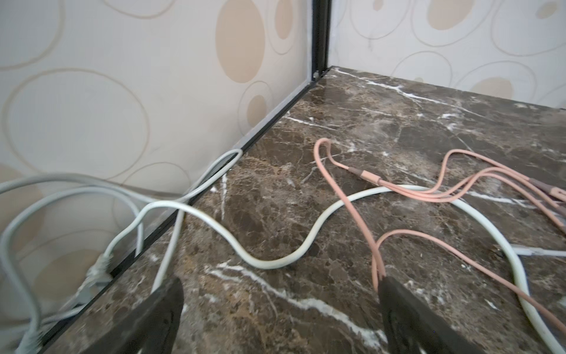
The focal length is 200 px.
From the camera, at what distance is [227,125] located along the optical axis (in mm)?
339

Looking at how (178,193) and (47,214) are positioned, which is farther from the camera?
(178,193)

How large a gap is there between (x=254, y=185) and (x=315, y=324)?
0.499 feet

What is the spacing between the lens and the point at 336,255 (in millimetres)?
192

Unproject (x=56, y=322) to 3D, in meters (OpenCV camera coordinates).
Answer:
(-0.242, 0.147, 0.212)

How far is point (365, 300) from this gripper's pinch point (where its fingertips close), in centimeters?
11.3

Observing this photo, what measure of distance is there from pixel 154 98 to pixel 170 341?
0.234m

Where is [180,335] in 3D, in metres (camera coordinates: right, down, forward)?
(-0.084, 0.124, 0.165)

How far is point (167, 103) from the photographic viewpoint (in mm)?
246

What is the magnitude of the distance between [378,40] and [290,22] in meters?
0.179

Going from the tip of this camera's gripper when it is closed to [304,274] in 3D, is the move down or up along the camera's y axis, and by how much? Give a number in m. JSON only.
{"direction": "down", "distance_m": 0.034}

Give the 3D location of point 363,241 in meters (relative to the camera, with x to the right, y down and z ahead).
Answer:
(0.083, 0.060, 0.197)

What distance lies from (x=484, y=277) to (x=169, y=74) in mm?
369

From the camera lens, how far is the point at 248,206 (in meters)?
0.236

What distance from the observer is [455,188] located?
20.7cm

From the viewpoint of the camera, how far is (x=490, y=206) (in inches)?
8.12

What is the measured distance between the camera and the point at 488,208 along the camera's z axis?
20.5 cm

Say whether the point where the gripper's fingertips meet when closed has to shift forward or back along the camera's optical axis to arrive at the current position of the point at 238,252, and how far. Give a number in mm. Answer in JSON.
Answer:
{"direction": "forward", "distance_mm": 104}

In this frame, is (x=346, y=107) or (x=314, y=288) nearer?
(x=314, y=288)

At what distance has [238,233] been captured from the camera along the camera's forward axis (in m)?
0.217

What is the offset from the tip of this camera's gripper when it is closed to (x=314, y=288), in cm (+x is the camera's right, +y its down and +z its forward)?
(3.1, 4.2, 8.3)

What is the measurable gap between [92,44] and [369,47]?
1.474 feet

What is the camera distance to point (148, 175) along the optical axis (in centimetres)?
25.8

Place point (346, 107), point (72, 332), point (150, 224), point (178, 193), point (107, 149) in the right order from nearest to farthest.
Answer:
point (72, 332), point (107, 149), point (150, 224), point (178, 193), point (346, 107)

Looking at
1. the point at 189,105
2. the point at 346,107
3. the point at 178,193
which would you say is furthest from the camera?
the point at 346,107

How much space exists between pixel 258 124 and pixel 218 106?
0.107m
